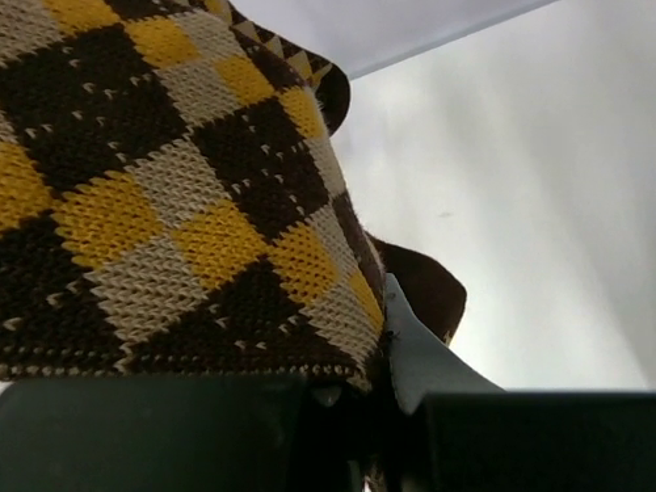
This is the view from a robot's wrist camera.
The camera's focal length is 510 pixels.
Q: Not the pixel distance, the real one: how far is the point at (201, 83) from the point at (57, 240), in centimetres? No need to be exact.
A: ~4 centimetres
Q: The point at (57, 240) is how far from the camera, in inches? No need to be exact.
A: Depth: 3 inches.
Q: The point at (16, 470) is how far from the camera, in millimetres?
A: Around 34 millimetres.
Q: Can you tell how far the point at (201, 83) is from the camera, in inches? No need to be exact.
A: About 3 inches.
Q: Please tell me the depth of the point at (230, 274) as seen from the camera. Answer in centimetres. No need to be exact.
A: It's 7 centimetres away.
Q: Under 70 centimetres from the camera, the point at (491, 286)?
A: Yes
